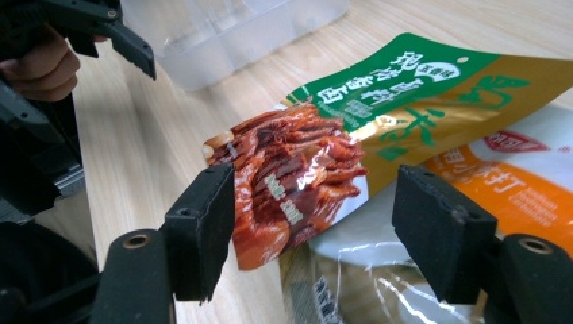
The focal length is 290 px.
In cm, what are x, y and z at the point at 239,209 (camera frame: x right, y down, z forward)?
(-2.9, 3.0, 18.4)

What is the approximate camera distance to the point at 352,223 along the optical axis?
0.148 metres

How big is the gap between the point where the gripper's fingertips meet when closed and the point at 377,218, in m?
0.057

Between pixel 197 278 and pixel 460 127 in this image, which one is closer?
pixel 197 278

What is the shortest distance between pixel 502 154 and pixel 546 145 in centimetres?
2.1

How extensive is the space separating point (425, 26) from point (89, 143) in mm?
367

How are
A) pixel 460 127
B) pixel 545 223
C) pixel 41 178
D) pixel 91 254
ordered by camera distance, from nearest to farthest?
1. pixel 545 223
2. pixel 460 127
3. pixel 91 254
4. pixel 41 178

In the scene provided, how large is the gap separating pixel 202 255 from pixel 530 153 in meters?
0.189

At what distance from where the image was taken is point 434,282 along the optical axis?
7.6 cm

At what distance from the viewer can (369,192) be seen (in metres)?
0.147

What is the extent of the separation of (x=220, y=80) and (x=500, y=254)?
11.78 inches

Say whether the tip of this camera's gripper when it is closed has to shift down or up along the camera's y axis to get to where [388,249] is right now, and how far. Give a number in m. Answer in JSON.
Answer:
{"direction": "down", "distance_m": 0.034}

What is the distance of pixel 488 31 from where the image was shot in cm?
27.9

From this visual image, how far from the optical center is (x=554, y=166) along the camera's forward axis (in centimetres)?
15.2

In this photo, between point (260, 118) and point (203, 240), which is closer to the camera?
point (203, 240)

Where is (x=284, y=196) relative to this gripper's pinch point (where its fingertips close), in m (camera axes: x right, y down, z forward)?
(-0.010, 0.014, 0.060)

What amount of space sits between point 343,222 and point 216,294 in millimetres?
100

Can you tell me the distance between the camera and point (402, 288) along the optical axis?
0.125 meters

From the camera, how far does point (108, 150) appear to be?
28.8 centimetres

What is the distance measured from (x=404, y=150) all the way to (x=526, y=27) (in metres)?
0.224

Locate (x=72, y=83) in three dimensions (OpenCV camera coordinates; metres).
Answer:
(-0.182, -0.067, 0.247)

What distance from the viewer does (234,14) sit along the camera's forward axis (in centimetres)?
39.0

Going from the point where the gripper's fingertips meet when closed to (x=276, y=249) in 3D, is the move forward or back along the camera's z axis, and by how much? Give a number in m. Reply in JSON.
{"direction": "forward", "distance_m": 0.031}

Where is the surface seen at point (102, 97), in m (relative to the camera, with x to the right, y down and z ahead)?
(-0.216, -0.075, 0.342)

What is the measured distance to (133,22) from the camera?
1.023 ft

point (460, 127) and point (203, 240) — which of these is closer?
point (203, 240)

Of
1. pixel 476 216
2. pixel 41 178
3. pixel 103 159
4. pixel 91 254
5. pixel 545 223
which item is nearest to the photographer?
pixel 476 216
